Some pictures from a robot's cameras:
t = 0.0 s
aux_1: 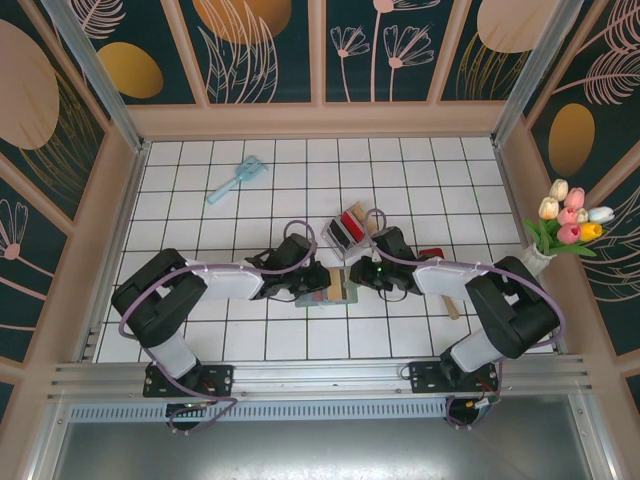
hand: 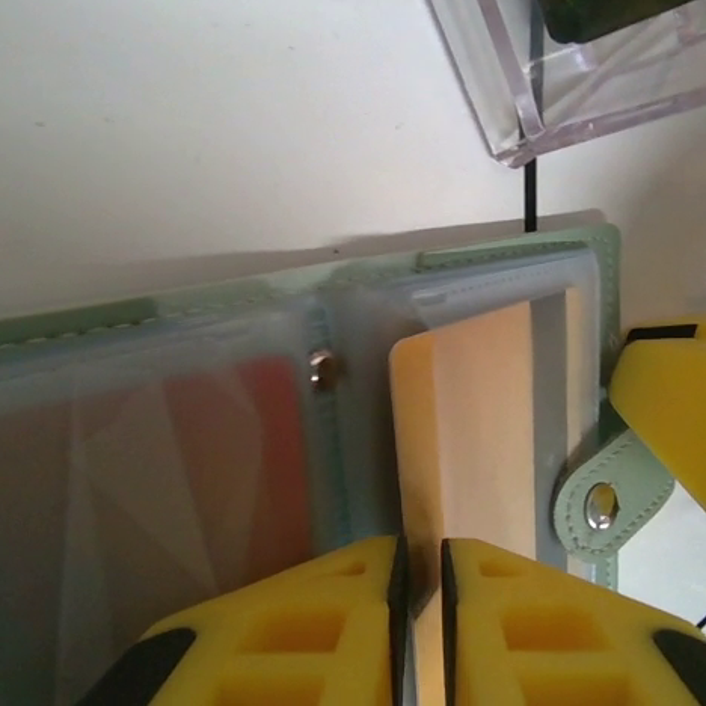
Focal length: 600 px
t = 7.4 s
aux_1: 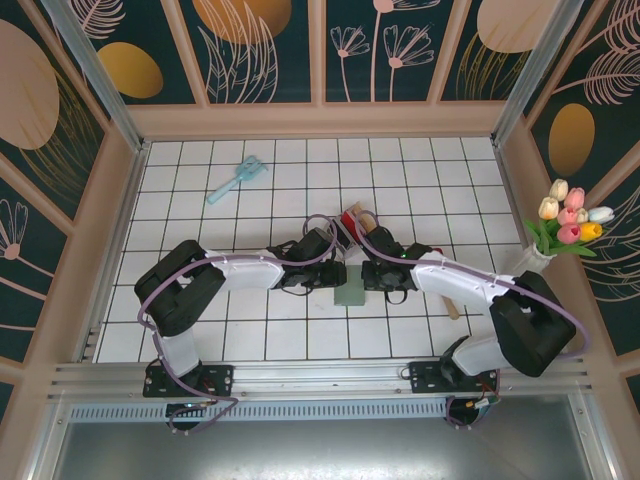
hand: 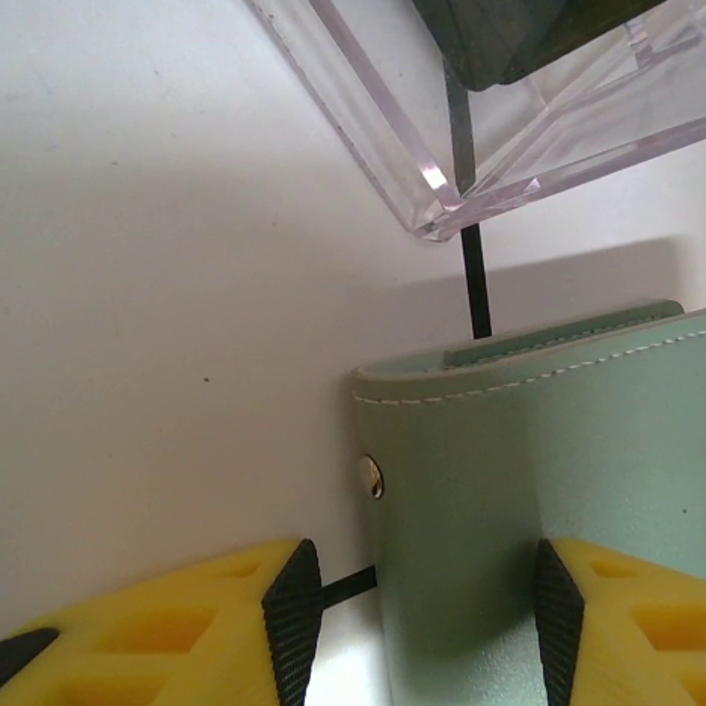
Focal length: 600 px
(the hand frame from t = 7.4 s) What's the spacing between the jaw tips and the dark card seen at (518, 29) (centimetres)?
8.0
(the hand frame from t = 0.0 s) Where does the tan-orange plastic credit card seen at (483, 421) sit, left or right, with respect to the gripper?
right
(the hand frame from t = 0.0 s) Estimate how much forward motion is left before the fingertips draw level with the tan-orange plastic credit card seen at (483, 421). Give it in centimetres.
2.0
